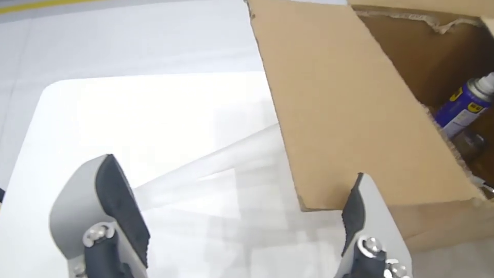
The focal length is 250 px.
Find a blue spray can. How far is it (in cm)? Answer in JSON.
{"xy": [466, 103], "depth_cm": 30.8}
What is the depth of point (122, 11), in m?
1.632
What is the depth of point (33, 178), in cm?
30.0
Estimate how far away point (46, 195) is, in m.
0.290
